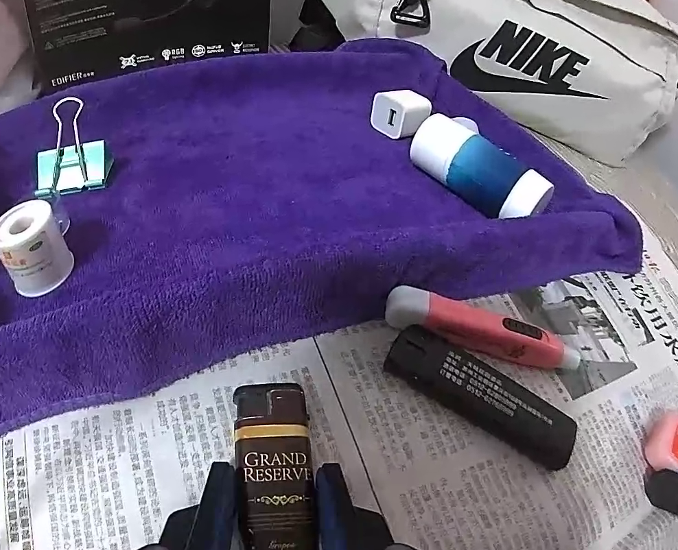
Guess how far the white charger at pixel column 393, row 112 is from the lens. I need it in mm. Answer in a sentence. From where the picture was taken, the white charger at pixel column 393, row 112 is about 258 mm away.
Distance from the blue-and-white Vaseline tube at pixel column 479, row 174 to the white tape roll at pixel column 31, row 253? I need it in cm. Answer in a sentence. The straight-line distance between the white tape roll at pixel column 31, row 253 and the blue-and-white Vaseline tube at pixel column 479, row 174 is 20.7 cm.
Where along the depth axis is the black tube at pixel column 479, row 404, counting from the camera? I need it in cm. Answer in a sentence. Measured from the camera, the black tube at pixel column 479, row 404 is 13.4 cm away.
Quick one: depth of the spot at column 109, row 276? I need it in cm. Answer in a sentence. The spot at column 109, row 276 lies at roughly 15.7 cm from the camera.
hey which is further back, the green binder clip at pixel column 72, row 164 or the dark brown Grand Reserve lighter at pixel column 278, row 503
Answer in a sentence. Measured from the camera, the farther of the green binder clip at pixel column 72, row 164 and the dark brown Grand Reserve lighter at pixel column 278, row 503 is the green binder clip.
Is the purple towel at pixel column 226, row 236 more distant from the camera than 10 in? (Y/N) N
